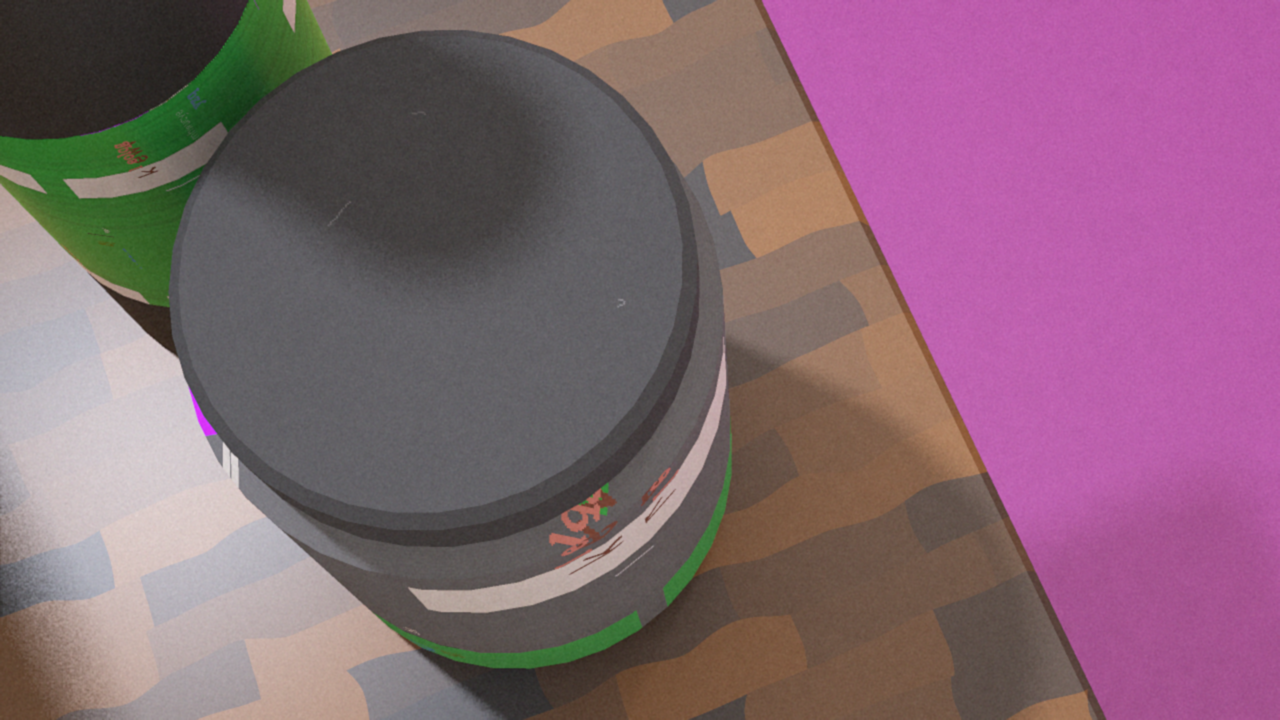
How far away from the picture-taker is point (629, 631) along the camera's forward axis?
35.9 centimetres

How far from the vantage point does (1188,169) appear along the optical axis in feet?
3.844

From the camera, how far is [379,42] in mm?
283

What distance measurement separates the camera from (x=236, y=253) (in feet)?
0.899

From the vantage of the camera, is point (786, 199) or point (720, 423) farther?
point (786, 199)

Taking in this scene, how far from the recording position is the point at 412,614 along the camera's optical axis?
1.031 feet

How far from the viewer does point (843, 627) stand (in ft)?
1.202

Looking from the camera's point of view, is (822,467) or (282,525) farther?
(822,467)

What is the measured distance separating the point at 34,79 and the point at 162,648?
0.479 feet

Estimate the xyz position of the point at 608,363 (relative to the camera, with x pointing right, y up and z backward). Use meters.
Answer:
(-0.004, 0.000, -0.266)

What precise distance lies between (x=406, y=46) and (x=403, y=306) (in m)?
0.040

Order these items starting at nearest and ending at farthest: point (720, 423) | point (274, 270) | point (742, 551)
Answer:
point (274, 270), point (720, 423), point (742, 551)

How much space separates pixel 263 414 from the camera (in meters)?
0.267

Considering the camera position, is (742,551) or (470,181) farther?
(742,551)

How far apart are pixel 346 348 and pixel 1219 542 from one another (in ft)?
3.016

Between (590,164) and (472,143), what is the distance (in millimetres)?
17

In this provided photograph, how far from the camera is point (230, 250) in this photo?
0.274 metres

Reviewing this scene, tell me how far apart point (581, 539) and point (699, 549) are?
0.078 metres

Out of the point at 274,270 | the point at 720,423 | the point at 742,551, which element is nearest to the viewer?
the point at 274,270

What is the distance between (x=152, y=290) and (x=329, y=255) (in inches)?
3.22

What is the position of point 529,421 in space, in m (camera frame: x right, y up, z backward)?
(-0.015, -0.008, -0.264)

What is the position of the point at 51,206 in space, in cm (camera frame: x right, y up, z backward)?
(-9.4, 2.5, -30.8)

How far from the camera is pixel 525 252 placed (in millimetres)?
271
